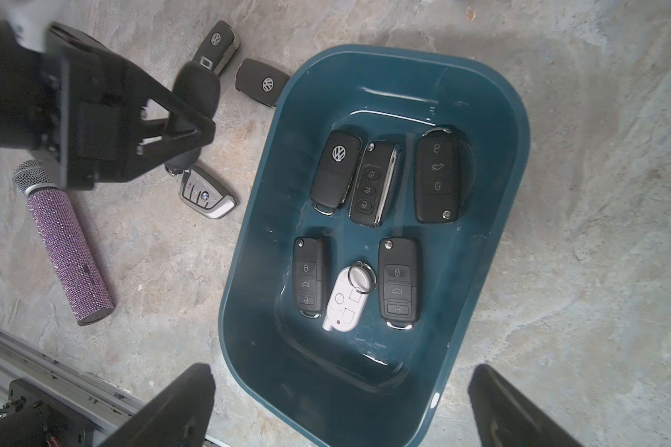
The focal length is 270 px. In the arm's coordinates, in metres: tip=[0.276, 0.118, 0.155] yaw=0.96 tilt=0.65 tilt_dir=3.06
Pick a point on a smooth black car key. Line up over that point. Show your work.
Smooth black car key: pixel (311, 257)
Spot straight below the gripper: (396, 304)
Gap right in the image: about -0.074 m
Gap up in the image: about 0.034 m
Image right, in the arm's axes = (cos(yaw), sin(yaw)) = (cos(0.96), sin(0.96)) = (0.574, 0.819)
Image up, in the arm's axes = (-sin(yaw), cos(yaw)) = (-0.819, 0.574)
Move = gap right * image right + gap up * image up = -0.074 * (0.574, 0.819) + 0.034 * (-0.819, 0.574) = (-0.070, -0.041) m
New position = tip + move = (0.276, 0.118) + (-0.070, -0.041) = (0.206, 0.077) m
Distance to move = sqrt((-0.070)^2 + (-0.041)^2) = 0.081 m
Already lined up (within 0.02 m)? 0.081 >= 0.02, so no
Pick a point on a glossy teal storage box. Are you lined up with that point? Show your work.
Glossy teal storage box: pixel (354, 388)
Spot straight below the gripper: (396, 304)
Gap right in the image: about -0.038 m
Gap up in the image: about -0.069 m
Image right, in the arm's axes = (cos(yaw), sin(yaw)) = (cos(0.96), sin(0.96)) = (0.574, 0.819)
Image up, in the arm's axes = (-sin(yaw), cos(yaw)) = (-0.819, 0.574)
Move = gap right * image right + gap up * image up = -0.038 * (0.574, 0.819) + (-0.069) * (-0.819, 0.574) = (0.035, -0.071) m
New position = tip + move = (0.276, 0.118) + (0.035, -0.071) = (0.311, 0.047) m
Distance to move = sqrt(0.035^2 + (-0.071)^2) = 0.079 m
Lined up (within 0.02 m)? 0.079 >= 0.02, so no
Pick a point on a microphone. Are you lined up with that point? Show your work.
Microphone: pixel (91, 303)
Spot straight below the gripper: (396, 304)
Gap right in the image: about -0.384 m
Gap up in the image: about -0.027 m
Image right, in the arm's axes = (cos(yaw), sin(yaw)) = (cos(0.96), sin(0.96)) = (0.574, 0.819)
Image up, in the arm's axes = (-sin(yaw), cos(yaw)) = (-0.819, 0.574)
Move = gap right * image right + gap up * image up = -0.384 * (0.574, 0.819) + (-0.027) * (-0.819, 0.574) = (-0.198, -0.330) m
New position = tip + move = (0.276, 0.118) + (-0.198, -0.330) = (0.078, -0.212) m
Distance to move = sqrt((-0.198)^2 + (-0.330)^2) = 0.385 m
Lined up (within 0.02 m)? 0.385 >= 0.02, so no
